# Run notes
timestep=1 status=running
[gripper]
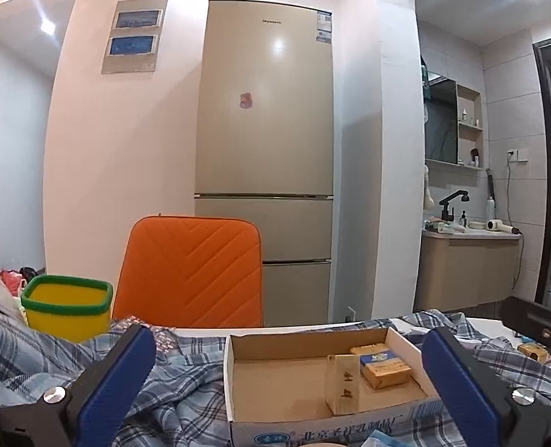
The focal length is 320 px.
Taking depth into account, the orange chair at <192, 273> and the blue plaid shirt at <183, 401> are 1.4 feet apart.
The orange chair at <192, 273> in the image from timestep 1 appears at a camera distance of 2.3 feet.
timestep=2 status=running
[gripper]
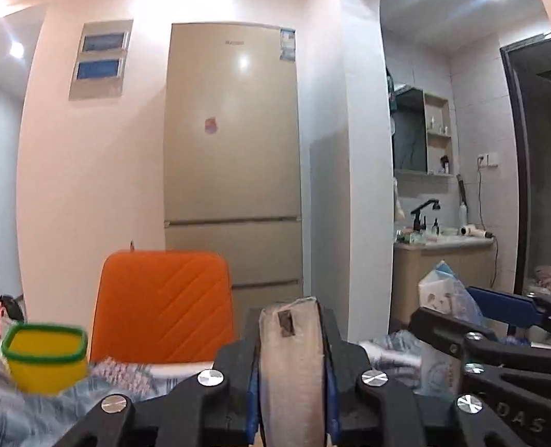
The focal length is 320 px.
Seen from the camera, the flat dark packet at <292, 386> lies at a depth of 0.3 feet.
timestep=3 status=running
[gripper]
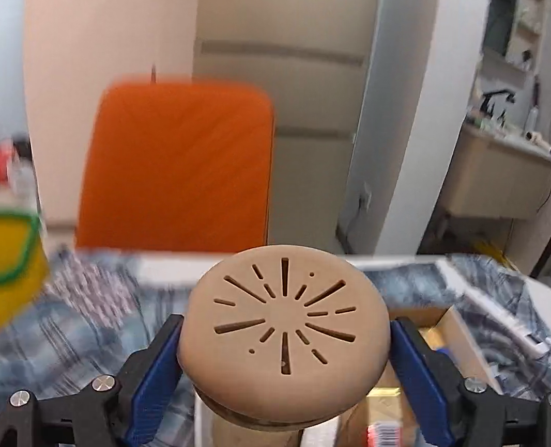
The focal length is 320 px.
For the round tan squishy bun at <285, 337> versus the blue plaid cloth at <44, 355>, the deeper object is the blue plaid cloth.
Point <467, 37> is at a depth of 2.9 feet.
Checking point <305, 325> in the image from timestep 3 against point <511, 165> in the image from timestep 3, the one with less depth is point <305, 325> in the image from timestep 3.
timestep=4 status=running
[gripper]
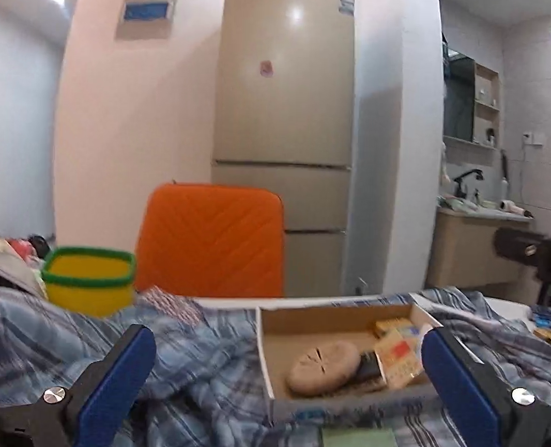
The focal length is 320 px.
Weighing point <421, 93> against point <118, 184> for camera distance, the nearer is point <421, 93>.
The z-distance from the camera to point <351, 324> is 1.4 feet.
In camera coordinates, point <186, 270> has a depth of 2.4 feet.
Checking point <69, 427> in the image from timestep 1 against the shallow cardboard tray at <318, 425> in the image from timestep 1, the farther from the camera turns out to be the shallow cardboard tray at <318, 425> in the image from timestep 1.
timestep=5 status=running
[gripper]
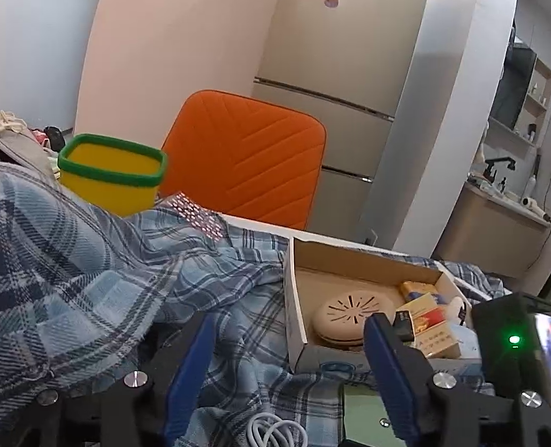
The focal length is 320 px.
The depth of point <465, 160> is 4.0 feet.
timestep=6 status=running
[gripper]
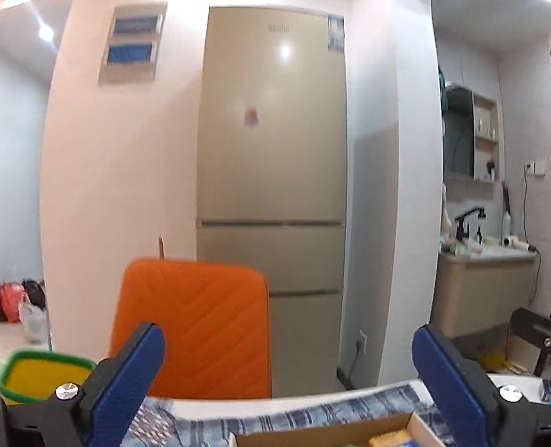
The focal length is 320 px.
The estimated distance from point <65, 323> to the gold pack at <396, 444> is 5.8 feet.
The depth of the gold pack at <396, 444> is 1.0 feet.
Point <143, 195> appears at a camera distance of 4.8 feet.
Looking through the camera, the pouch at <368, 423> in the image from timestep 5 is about 0.7 feet away.
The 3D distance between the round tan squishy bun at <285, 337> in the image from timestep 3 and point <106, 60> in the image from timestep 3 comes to 4.9 feet.
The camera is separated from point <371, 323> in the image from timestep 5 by 0.3 feet.
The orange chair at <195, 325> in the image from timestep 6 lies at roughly 2.0 feet from the camera.
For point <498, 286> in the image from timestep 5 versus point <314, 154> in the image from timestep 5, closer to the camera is point <498, 286> in the image from timestep 5.
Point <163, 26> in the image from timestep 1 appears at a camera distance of 4.8 feet.
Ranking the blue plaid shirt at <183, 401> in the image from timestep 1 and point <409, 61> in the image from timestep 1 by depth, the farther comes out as point <409, 61> in the image from timestep 1.
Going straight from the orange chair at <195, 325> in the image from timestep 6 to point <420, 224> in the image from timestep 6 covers 3.3 feet.
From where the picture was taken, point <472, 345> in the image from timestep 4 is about 1.2 feet away.
